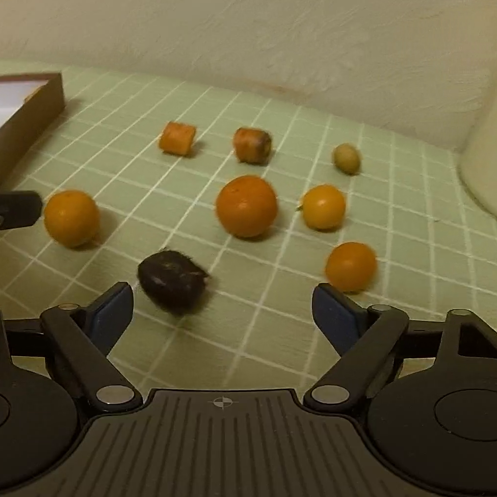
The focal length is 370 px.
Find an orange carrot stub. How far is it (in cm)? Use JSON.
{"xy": [178, 137], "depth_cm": 32.0}
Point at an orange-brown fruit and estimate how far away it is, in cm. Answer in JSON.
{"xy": [246, 203], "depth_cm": 24.0}
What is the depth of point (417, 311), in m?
0.21
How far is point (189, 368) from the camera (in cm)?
18.3
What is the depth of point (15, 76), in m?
0.38
